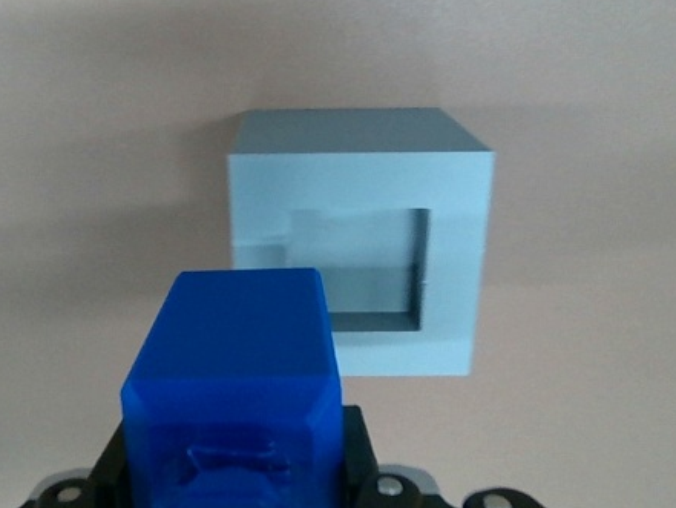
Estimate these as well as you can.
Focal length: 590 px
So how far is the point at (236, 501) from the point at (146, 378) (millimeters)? 30mm
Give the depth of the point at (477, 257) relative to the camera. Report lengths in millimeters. 225mm
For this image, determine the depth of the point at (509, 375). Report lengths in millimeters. 337mm
